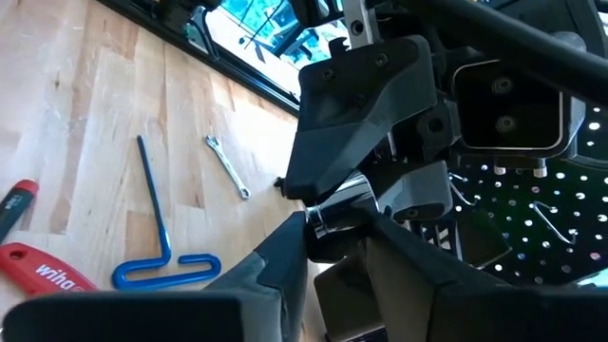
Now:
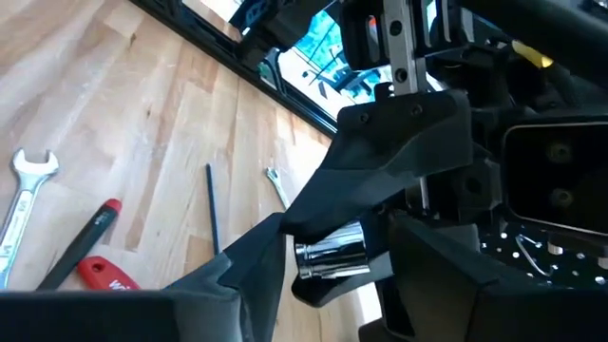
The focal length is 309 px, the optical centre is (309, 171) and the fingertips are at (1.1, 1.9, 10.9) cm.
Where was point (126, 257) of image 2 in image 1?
[53, 241]
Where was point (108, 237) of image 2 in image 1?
[27, 222]
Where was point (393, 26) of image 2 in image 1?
out of view
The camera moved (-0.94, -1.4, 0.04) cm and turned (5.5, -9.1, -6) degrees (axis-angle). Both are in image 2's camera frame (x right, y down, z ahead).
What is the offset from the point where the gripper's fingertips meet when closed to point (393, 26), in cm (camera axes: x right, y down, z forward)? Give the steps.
In image 1: out of view, so can't triangulate
Estimated depth ≈ 13.5 cm
Right of the camera = (x − centre x) × depth ÷ focal length = (393 − 309) × 13.5 ÷ 309 = 3.7 cm
Down from the camera = (y − centre y) × depth ÷ focal length = (26 − 171) × 13.5 ÷ 309 = -6.3 cm
From the fingertips = (right, down, depth) − fingertips = (3.7, -6.3, 13.5) − (1.1, 1.9, 10.9) = (2.6, -8.2, 2.6) cm
Between the fingers? no
